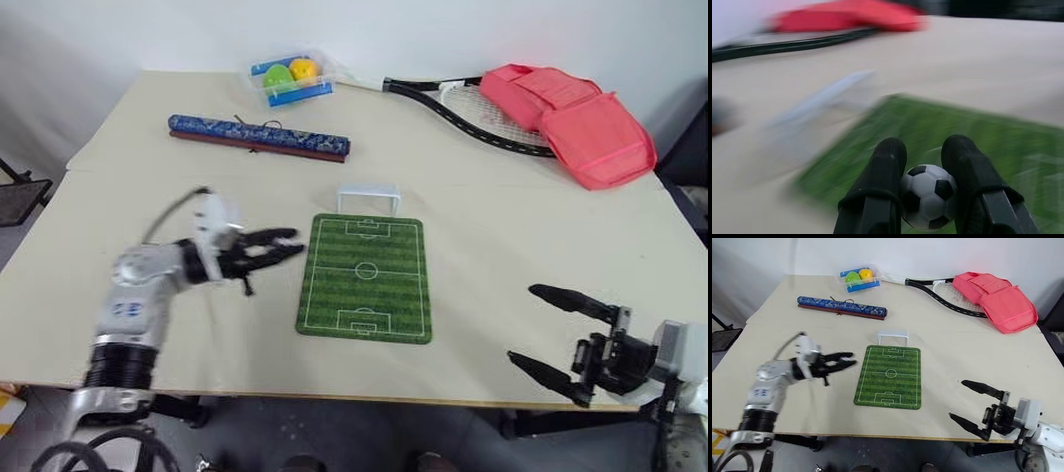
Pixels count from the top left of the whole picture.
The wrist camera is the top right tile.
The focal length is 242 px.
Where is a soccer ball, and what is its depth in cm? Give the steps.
Location: (928, 195)
Opposite edges: (928, 164), (928, 230)
Apparent size = 230 - 164 = 66 px
True size ≈ 2.1 cm
Distance from the camera = focal length * true size / apparent size = 242 * 2.1 / 66 = 7.7 cm
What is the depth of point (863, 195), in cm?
6.4
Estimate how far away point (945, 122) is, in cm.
29.2
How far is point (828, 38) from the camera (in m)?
0.569
